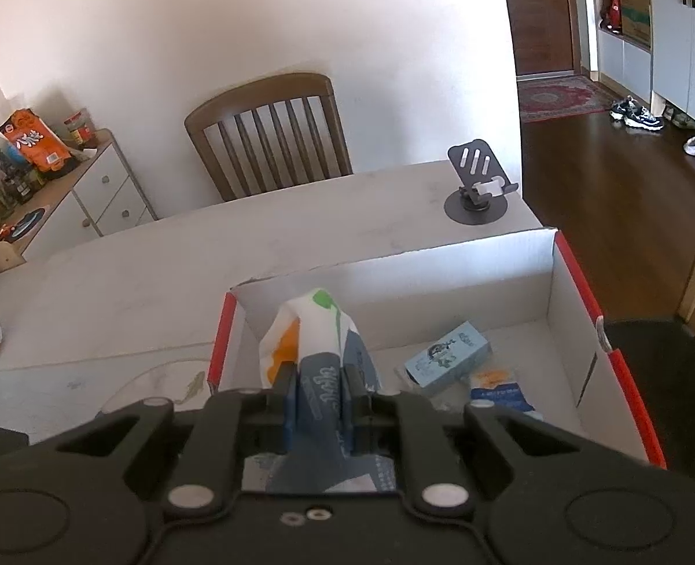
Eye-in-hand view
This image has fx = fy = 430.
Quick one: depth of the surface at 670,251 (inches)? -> about 51.5 inches
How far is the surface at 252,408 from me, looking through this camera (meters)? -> about 0.096 meters
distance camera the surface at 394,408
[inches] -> about 3.7 inches
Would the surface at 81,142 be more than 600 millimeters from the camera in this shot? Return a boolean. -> true
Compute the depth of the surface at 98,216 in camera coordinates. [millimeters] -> about 1099 millimeters
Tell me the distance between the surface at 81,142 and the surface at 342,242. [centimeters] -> about 107.0 centimeters
